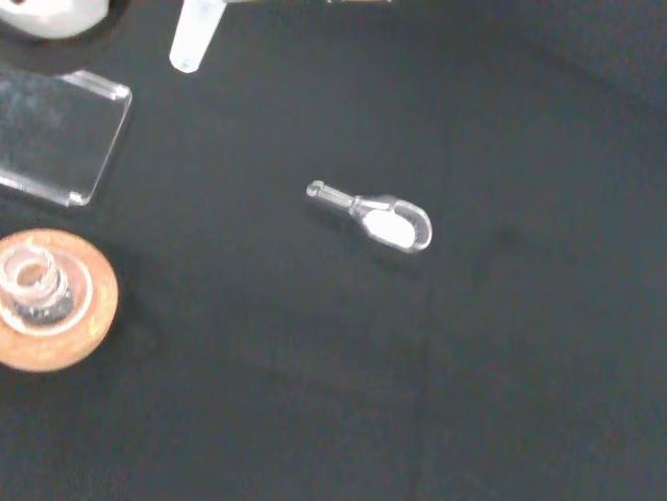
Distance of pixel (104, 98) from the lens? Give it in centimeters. 44.6cm
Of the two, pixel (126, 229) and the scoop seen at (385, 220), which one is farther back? The scoop seen at (385, 220)
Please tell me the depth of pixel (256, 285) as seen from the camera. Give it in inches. 17.5in
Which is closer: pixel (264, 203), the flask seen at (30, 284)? The flask seen at (30, 284)
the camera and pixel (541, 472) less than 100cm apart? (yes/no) Yes
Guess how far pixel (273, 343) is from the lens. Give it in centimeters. 43.6cm
